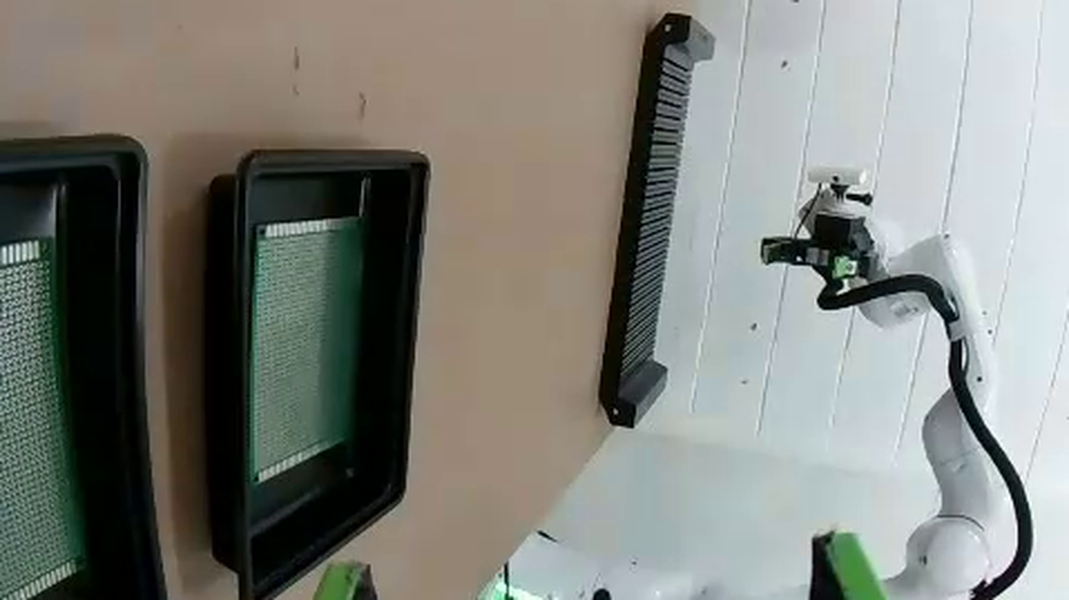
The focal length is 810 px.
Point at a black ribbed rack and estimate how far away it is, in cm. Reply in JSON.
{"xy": [632, 378], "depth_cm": 100.2}
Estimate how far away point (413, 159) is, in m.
0.371
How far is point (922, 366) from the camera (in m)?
2.025
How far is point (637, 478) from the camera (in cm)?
220.3
